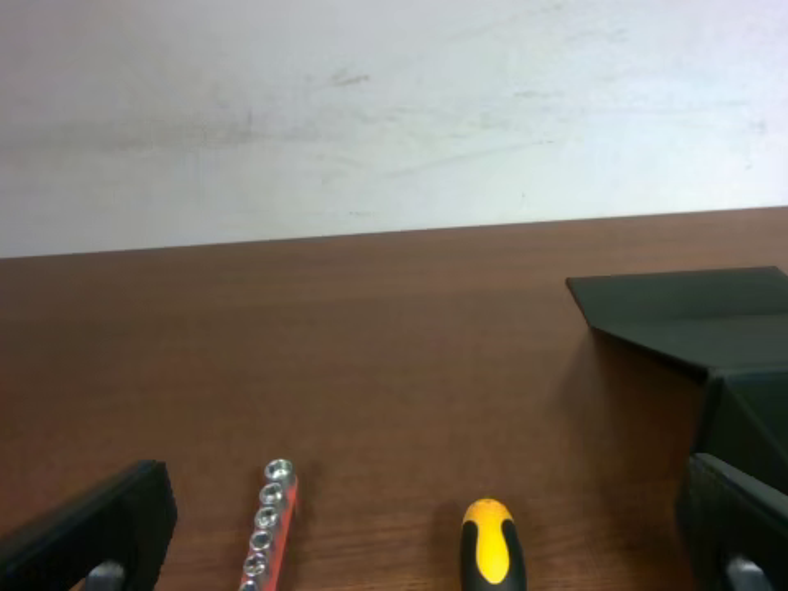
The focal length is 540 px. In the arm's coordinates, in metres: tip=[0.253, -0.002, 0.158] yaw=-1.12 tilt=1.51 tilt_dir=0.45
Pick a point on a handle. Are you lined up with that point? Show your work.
Handle: at (490, 549)
Spot straight below the gripper: below the image
Error right in the image ≈ 0.022 m
Error up in the image ≈ 0.083 m
Image right, in the arm's axes = (cos(yaw), sin(yaw)) = (cos(-1.12), sin(-1.12)) = (0.436, -0.900)
Image up, in the arm's axes = (-sin(yaw), cos(yaw)) = (0.900, 0.436)
Move = error right × image right + error up × image up = 0.022 × (0.436, -0.900) + 0.083 × (0.900, 0.436) = (0.084, 0.016) m
Target = tip + move = (0.253, -0.002) + (0.084, 0.016) = (0.337, 0.014) m
Distance to move = √(0.084² + 0.016²) = 0.086 m
Lined up (within 0.02 m)? 0.086 ≥ 0.02, so no
